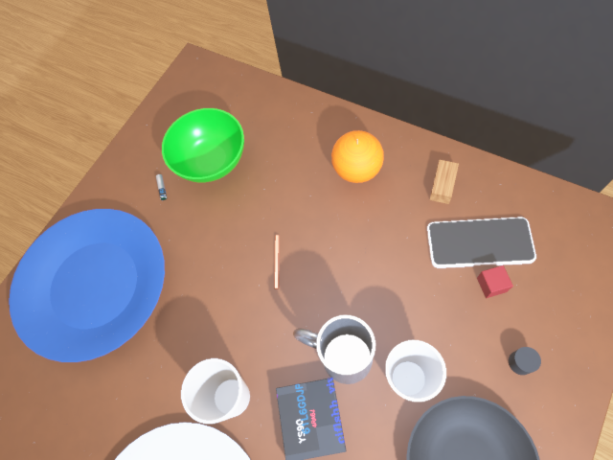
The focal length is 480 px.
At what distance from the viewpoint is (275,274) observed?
0.690 m

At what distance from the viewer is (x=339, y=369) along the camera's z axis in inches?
24.89

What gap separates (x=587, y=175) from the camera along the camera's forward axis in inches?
42.56

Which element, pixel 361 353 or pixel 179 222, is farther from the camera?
pixel 179 222

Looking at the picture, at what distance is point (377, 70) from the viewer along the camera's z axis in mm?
1121

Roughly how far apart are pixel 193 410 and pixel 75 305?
276 mm

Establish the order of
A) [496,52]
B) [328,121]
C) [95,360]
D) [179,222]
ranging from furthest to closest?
[496,52], [328,121], [179,222], [95,360]

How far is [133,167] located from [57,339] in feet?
0.957

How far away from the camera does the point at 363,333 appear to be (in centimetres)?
59.6

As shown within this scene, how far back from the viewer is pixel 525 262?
0.663m

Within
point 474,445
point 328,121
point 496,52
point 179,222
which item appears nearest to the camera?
point 474,445

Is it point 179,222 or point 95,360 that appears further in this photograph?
point 179,222

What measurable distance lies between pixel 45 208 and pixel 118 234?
103.0cm

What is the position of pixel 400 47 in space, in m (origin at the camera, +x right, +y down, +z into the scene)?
(0.201, -0.389, 1.024)

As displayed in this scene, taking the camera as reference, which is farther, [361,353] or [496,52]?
[496,52]

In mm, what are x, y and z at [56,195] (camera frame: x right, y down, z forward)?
(-833, -114, 1604)

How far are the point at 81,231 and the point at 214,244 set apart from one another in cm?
20.9

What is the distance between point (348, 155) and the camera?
688 mm

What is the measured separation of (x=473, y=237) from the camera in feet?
2.240

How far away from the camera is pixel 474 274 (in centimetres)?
67.0

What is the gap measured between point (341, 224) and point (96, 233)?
378 millimetres

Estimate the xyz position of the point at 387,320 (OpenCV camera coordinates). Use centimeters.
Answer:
(11.1, 12.4, 65.6)

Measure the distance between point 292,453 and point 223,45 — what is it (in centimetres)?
158.4
